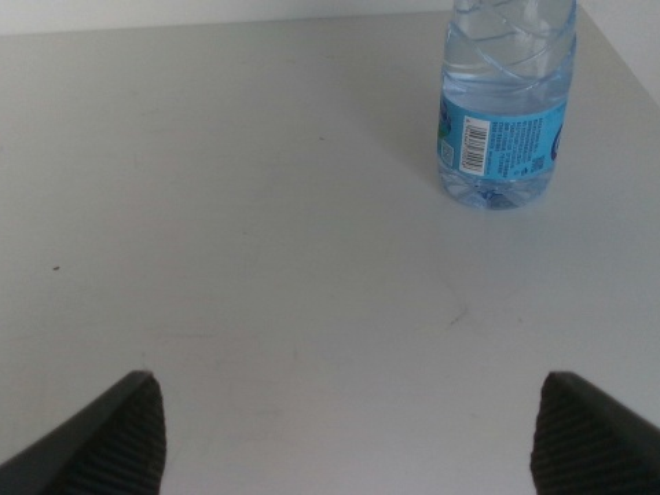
distance from fingertips to the bottle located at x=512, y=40 in cm?
23.7 centimeters

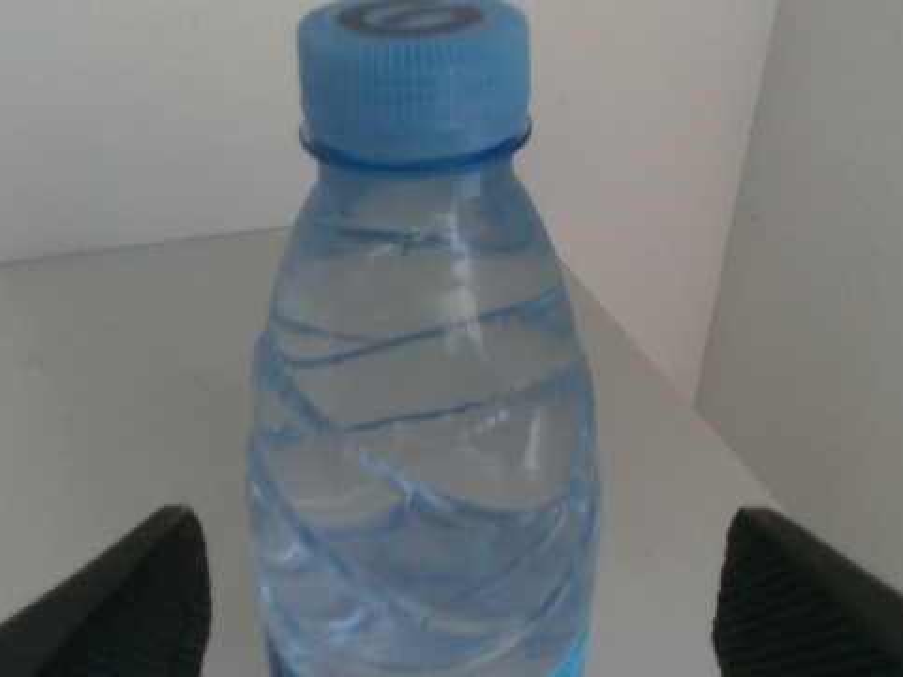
distance from fingertips to the blue cap in cm?
32.9 centimeters

